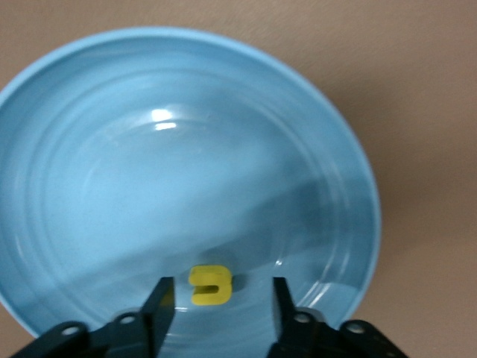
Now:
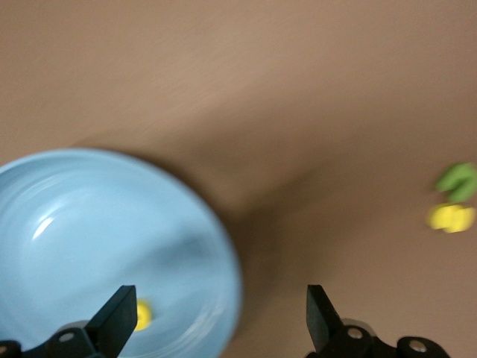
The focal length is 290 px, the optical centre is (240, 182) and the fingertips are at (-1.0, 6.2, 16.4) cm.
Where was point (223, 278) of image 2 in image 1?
[349, 253]
